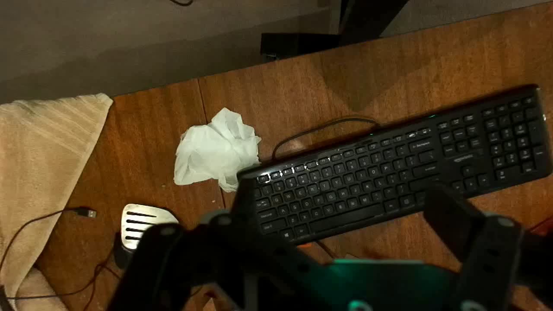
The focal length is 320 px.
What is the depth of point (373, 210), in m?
0.49
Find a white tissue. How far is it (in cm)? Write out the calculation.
Pixel: (217, 146)
Opposite edges: (179, 143), (257, 154)
Span in pixels = √((257 - 179)² + (154 - 143)²) = 79 px
Actual span ≈ 12.4 cm
Depth = focal length × actual span / span in pixels = 320 × 12.4 / 79 = 50.2 cm
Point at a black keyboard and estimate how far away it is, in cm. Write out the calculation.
Pixel: (348, 186)
Opposite edges: (381, 129), (405, 215)
Span in pixels = √((405 - 381)² + (215 - 129)²) = 89 px
Actual span ≈ 13.6 cm
Depth = focal length × actual span / span in pixels = 320 × 13.6 / 89 = 48.9 cm
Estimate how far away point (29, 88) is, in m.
1.32
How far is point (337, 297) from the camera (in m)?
0.07
